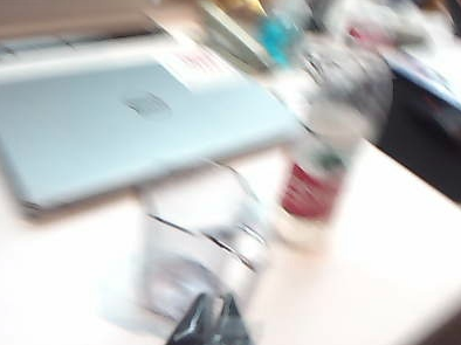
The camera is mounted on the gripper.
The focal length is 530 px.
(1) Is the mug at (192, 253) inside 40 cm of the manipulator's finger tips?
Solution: yes
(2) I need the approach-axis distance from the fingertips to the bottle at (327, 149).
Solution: 29.7 cm
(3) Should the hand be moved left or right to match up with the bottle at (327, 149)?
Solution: right
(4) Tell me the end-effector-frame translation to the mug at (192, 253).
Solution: 4.3 cm to the left, 18.1 cm down, 19.7 cm forward
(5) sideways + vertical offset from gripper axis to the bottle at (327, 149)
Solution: 5.5 cm to the right, 16.5 cm down
